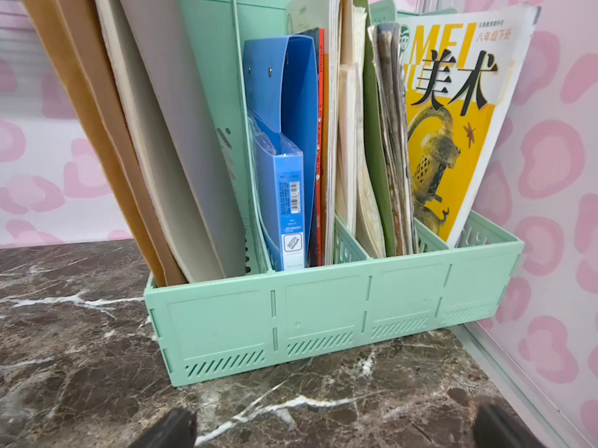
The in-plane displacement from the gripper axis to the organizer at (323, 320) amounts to 1 cm to the left and 7 cm down.
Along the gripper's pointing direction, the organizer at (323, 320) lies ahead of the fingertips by 14 cm.
